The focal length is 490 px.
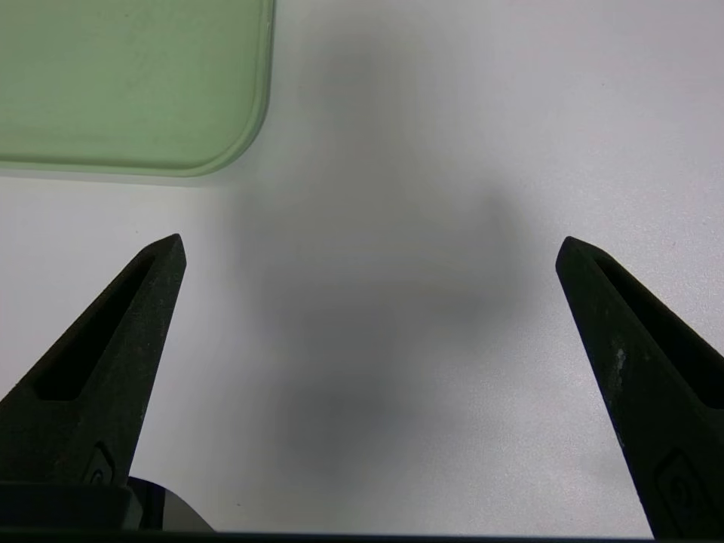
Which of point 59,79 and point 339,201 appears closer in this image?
point 339,201

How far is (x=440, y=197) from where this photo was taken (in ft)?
0.63

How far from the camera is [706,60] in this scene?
0.564 ft

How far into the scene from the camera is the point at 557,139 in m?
0.18

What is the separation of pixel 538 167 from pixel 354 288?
82 millimetres

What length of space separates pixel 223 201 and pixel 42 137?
0.10 meters

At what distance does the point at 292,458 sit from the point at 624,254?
15.3 cm

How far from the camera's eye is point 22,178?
0.23 metres

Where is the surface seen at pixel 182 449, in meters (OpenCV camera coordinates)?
(-0.083, 0.082, 0.219)

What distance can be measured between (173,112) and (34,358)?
0.14 m

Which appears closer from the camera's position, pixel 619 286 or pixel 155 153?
pixel 619 286

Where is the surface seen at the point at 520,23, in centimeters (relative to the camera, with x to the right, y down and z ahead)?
(5.7, -9.1, 18.2)

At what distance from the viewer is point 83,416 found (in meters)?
0.07

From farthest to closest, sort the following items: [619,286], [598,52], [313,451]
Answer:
[313,451], [598,52], [619,286]

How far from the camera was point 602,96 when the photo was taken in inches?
7.02

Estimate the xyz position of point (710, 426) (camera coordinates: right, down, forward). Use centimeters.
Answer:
(4.8, 2.2, 7.1)

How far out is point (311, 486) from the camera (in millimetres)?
207

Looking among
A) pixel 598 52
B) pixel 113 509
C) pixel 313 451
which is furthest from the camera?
pixel 313 451

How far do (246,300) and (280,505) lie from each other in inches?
3.59

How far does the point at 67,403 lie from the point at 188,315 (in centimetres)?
15.2

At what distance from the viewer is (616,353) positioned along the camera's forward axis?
0.311ft

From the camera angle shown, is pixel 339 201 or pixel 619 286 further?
pixel 339 201

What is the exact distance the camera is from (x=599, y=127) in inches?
7.05
